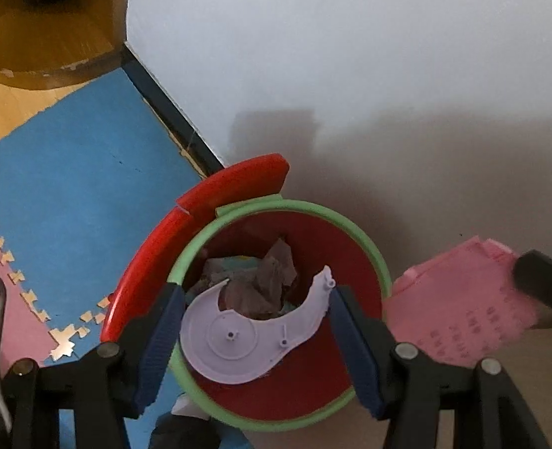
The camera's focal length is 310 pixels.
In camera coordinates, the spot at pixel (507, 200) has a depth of 26.0 centimeters.
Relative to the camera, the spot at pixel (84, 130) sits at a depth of 65.5 centimeters.
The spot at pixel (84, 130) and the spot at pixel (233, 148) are 42.6 centimeters apart.
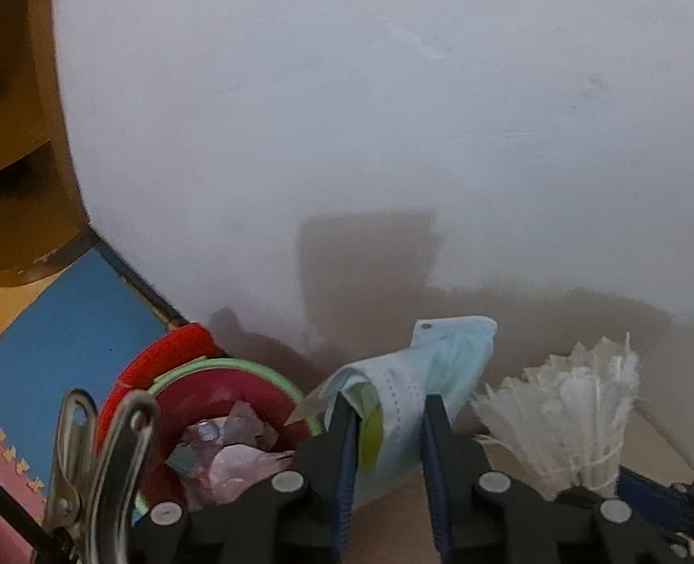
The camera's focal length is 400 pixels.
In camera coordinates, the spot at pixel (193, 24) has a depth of 29.7 centimeters.
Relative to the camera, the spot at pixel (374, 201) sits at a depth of 33.4 centimeters.
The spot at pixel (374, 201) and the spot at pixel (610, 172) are 19.1 centimeters apart.
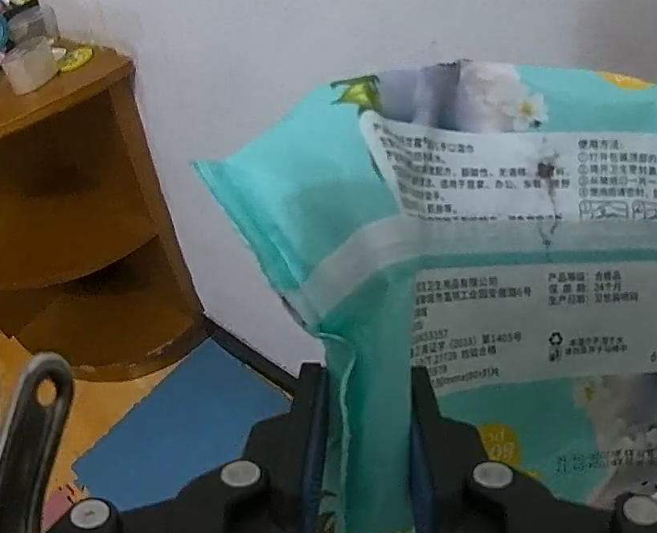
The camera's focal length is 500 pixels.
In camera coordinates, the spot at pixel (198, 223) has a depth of 89.4 centimeters.
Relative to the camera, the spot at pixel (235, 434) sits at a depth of 110.8 centimeters.
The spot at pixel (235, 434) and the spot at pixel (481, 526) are 112.3 centimeters apart.
